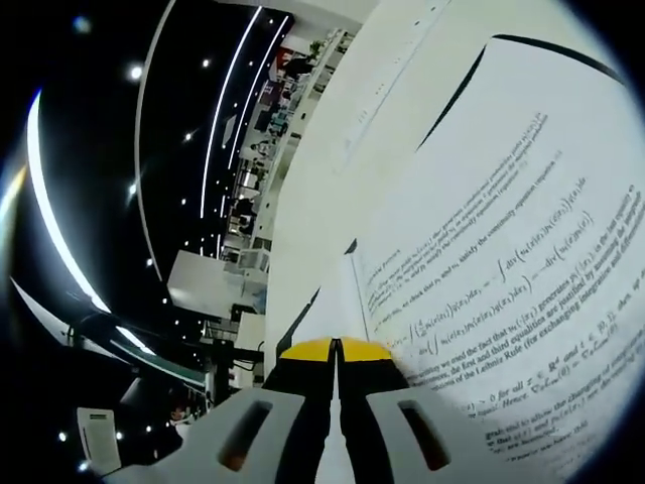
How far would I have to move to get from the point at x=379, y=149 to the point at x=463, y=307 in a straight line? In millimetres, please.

I'd say 153 mm.

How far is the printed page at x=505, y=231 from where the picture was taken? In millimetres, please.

The depth is 56 mm.

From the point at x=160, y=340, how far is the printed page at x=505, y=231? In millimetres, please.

Just about 625 mm.

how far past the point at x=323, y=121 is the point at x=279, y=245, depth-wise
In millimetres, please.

My estimate is 97 mm.

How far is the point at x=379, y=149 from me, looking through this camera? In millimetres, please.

Its depth is about 173 mm.

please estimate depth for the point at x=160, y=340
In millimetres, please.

366 mm or so.

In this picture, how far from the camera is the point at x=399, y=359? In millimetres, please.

Approximately 87 mm.

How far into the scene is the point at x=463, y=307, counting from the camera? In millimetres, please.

Looks like 65 mm.

